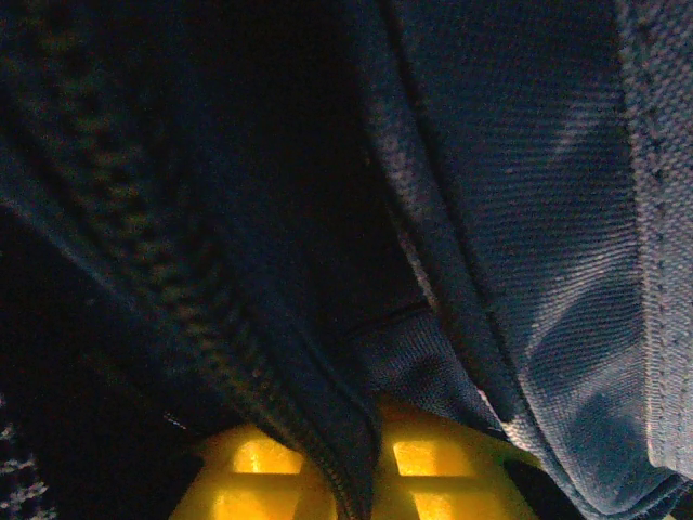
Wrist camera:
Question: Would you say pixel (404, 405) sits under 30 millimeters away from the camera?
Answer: no

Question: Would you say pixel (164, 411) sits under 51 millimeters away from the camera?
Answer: no

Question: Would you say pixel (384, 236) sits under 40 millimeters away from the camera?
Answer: no

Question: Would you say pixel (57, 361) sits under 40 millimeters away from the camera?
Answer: no

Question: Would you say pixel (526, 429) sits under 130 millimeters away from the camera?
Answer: yes

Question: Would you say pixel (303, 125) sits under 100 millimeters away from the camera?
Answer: yes

